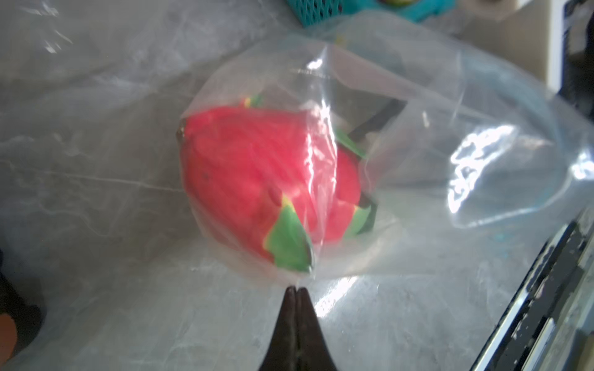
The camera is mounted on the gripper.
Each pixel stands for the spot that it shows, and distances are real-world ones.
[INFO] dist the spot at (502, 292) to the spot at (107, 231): 440 mm
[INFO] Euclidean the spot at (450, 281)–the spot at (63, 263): 386 mm
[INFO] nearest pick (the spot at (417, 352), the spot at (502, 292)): the spot at (417, 352)
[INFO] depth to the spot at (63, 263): 173 mm
